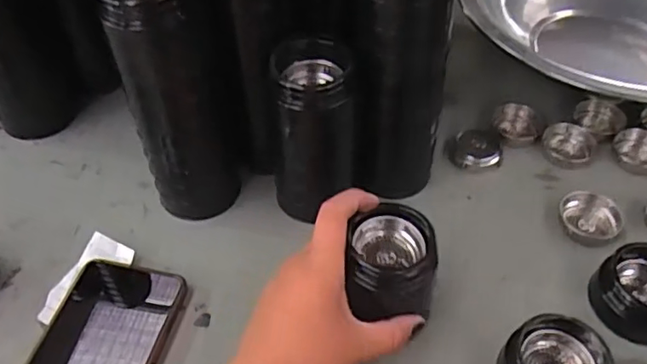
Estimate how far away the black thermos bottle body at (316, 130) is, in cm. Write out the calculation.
Endpoints: (304, 37), (314, 221)
Real size ~ 13.3 cm
Size in pixels = sqrt((314 - 304)**2 + (221 - 37)**2) = 184 px
Focal length ~ 590 px
Distance from the camera = focal length * real size / size in pixels = 590 * 13.3 / 184 = 42.6 cm
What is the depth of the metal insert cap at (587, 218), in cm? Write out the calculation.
Endpoints: (559, 218), (623, 218)
Real size ~ 4.8 cm
Size in pixels = 623 - 559 = 64 px
Distance from the camera = focal length * real size / size in pixels = 590 * 4.8 / 64 = 44.2 cm
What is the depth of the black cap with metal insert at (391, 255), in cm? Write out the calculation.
Endpoints: (388, 201), (388, 319)
Real size ~ 7.4 cm
Size in pixels = 319 - 201 = 118 px
Distance from the camera = focal length * real size / size in pixels = 590 * 7.4 / 118 = 37.0 cm
